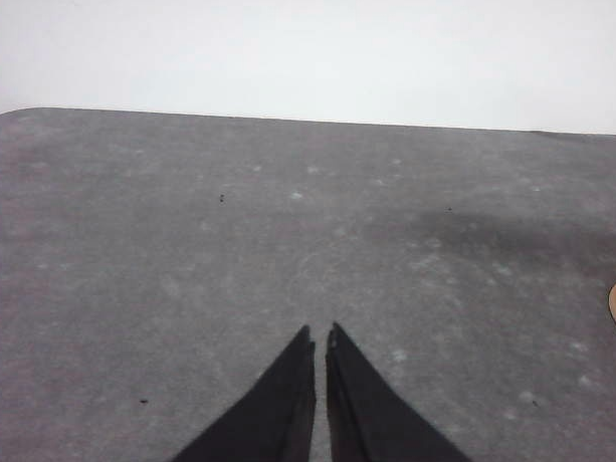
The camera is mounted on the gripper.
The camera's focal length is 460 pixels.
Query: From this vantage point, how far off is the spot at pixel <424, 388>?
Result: 26.8 centimetres
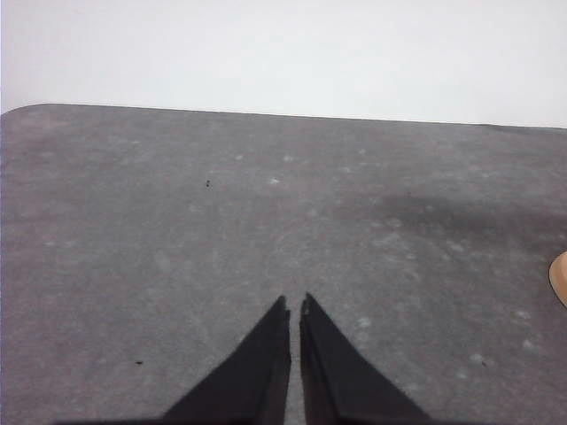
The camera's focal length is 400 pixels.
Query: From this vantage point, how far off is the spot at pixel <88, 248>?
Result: 34.7 centimetres
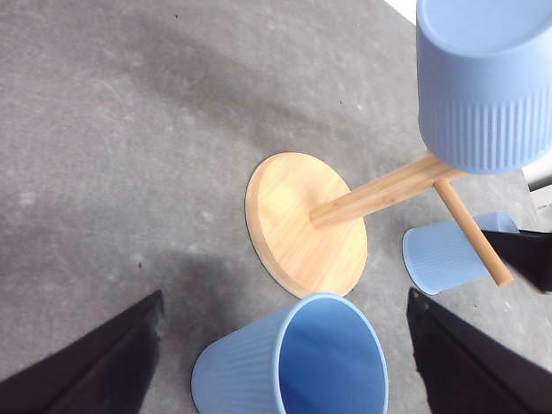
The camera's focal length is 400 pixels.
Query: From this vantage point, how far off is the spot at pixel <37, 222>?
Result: 25.2 centimetres
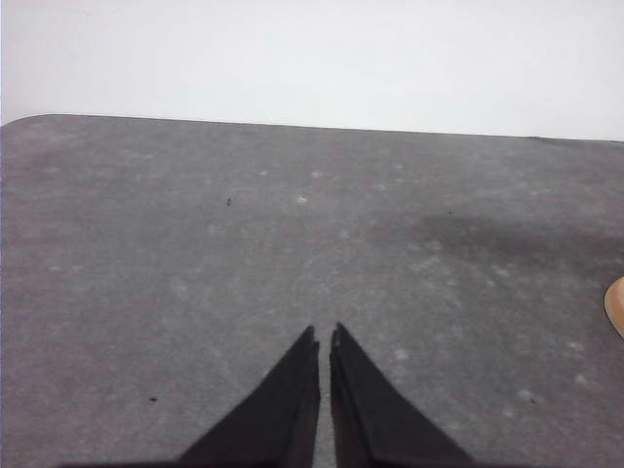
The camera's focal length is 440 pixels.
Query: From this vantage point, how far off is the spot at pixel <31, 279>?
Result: 33.6 centimetres
